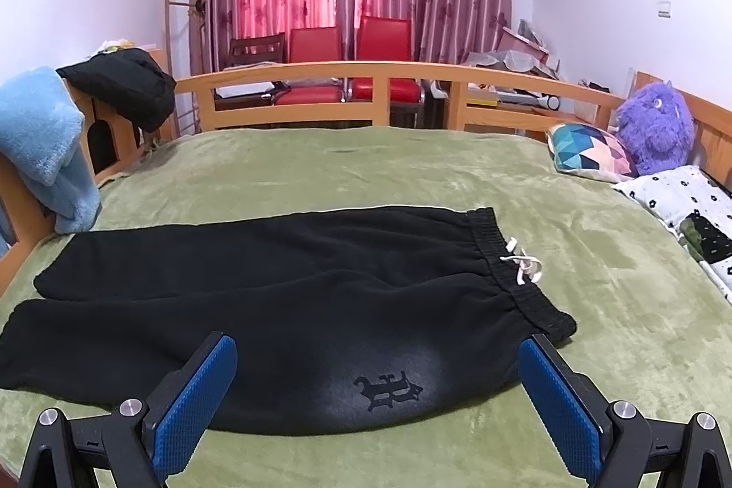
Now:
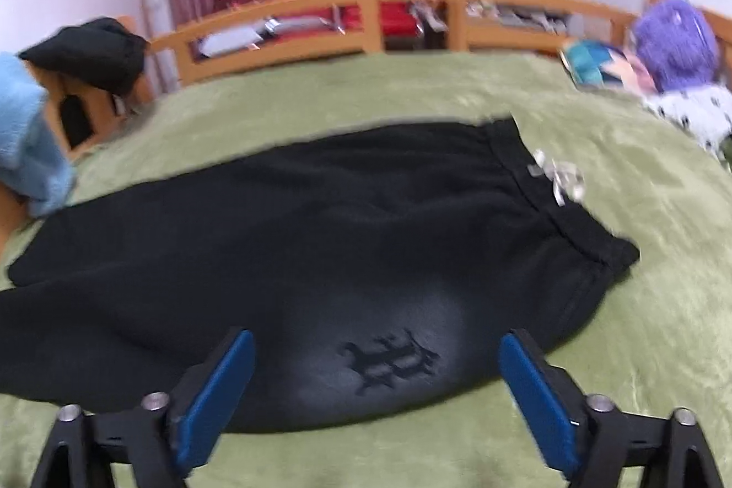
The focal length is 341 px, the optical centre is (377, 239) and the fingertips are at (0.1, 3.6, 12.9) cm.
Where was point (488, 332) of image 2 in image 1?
[456, 377]
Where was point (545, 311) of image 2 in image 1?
[497, 365]
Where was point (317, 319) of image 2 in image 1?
[339, 360]
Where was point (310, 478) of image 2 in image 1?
[332, 465]
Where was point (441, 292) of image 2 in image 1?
[425, 347]
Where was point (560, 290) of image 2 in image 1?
[510, 351]
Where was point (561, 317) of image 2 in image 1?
[507, 372]
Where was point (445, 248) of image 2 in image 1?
[430, 316]
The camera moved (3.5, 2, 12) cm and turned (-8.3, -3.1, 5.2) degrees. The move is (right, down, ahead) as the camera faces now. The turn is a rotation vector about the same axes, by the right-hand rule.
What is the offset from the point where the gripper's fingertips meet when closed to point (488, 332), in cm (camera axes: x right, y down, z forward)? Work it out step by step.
Match in image 1: (456, 377)
Lens distortion: too large to triangulate
Depth ≈ 24.5 cm
Right of the camera ≈ 8.5 cm
Down from the camera ≈ 7.1 cm
From the fingertips = (right, down, depth) − fingertips = (8.5, 7.1, 24.5) − (0.1, 3.6, 12.9) = (8.4, 3.5, 11.6) cm
Would the fingertips close on that exact spot? no
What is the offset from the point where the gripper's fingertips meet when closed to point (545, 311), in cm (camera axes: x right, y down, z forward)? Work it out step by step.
Match in image 1: (497, 365)
Lens distortion: large, but it mostly cancels out here
With the camera's turn undone = (497, 365) rotated by (8.3, 3.1, -5.2) degrees = (522, 302)
Parallax in x = 522 − 545 = -23 px
Pixels from centre = 522 − 377 = 145 px
Depth = (focal length × move right − pixels from centre × move ahead) / parallax = (341 × 3.5 − 145 × 12) / (-23) = (1193.5 − 1740) / (-23) = -546.5 / (-23) = 23.8 cm
Right of the camera ≈ 13.1 cm
Down from the camera ≈ 5.6 cm
From the fingertips = (right, down, depth) − fingertips = (13.1, 5.6, 23.8) − (0.1, 3.6, 12.9) = (13.0, 2.0, 10.9) cm
Would the fingertips close on that exact spot? no
